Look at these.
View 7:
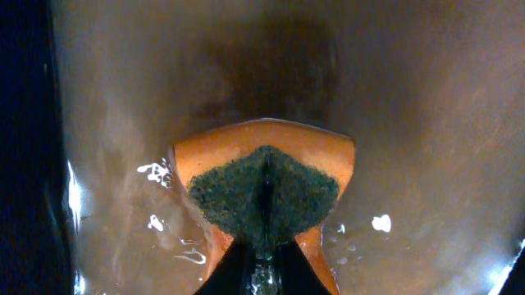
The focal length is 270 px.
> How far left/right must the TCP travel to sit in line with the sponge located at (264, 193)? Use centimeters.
Right: 0.1 cm.
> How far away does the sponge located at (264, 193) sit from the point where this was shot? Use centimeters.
7.5 cm.
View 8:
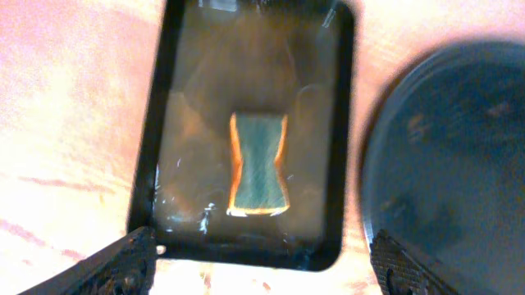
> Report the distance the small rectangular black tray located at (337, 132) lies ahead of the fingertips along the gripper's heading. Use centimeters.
18.7 cm.
